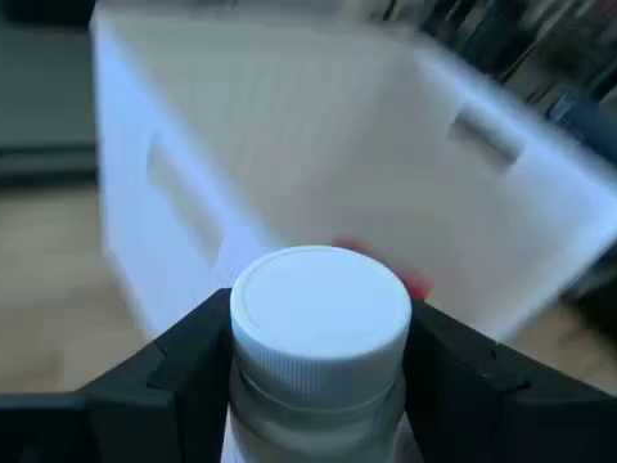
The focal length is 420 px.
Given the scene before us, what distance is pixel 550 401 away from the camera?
56 mm

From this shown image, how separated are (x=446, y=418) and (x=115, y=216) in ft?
1.154

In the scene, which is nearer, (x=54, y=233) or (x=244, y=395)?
(x=244, y=395)

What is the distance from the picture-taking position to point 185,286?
0.905 feet

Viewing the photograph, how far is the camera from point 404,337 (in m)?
0.079

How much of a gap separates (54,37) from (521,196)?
8.728ft

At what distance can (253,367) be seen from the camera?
77 millimetres

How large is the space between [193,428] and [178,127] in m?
0.183

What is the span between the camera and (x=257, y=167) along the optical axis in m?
0.465

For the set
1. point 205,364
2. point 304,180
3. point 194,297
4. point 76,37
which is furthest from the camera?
point 76,37

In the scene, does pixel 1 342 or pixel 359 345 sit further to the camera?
pixel 1 342

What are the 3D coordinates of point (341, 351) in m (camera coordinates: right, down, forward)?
(0.006, 0.021, 0.072)

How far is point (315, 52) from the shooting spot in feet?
1.330

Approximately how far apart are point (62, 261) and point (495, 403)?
40.2cm

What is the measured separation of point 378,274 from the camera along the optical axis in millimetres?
89

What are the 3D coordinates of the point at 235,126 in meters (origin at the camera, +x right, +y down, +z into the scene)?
(-0.071, -0.101, 0.399)

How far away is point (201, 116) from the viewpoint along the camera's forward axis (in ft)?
1.189

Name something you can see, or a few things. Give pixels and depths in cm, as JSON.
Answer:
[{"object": "cap", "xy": [321, 309], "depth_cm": 8.0}]
